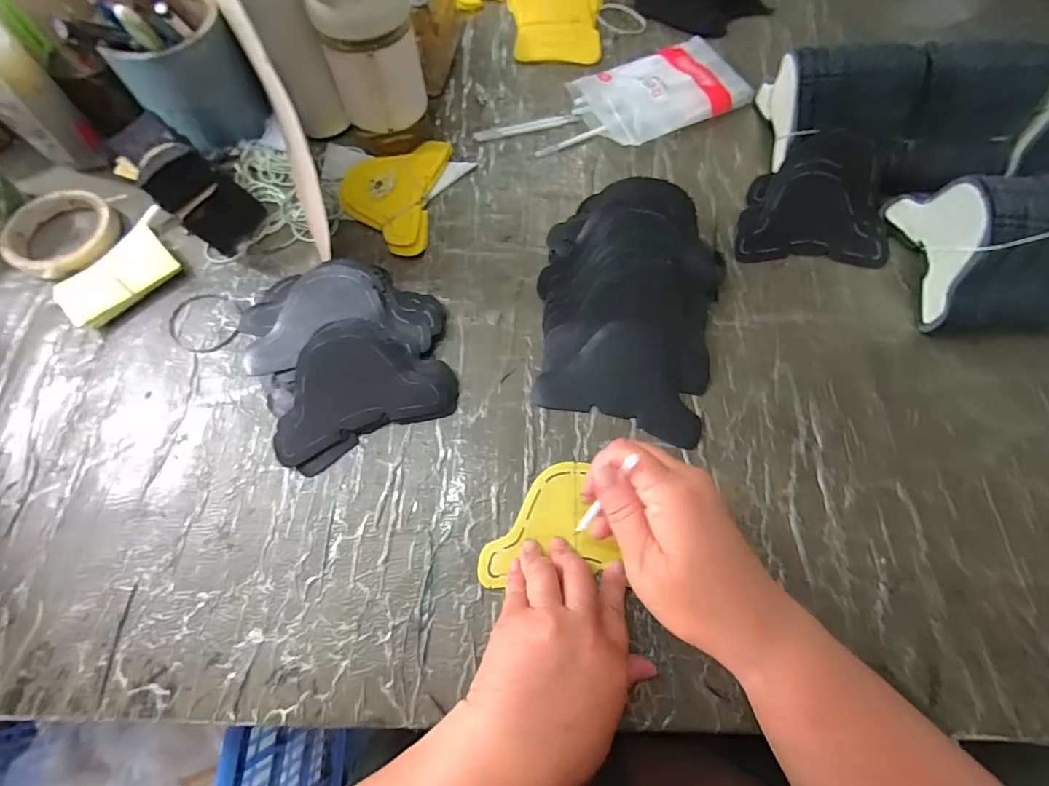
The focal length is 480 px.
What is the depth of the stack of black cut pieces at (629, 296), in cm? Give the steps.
Edges: (651, 177), (652, 436)
Actual size ≈ 21.8 cm
Apparent size = √((652 − 651)² + (436 − 177)²) = 259 px
Distance = focal length × actual size ÷ apparent size = 480 × 21.8 ÷ 259 = 40.4 cm
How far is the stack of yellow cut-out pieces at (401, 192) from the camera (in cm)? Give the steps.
Edges: (418, 146), (418, 256)
Actual size ≈ 10.9 cm
Apparent size = 256 − 146 = 110 px
Distance = focal length × actual size ÷ apparent size = 480 × 10.9 ÷ 110 = 47.6 cm
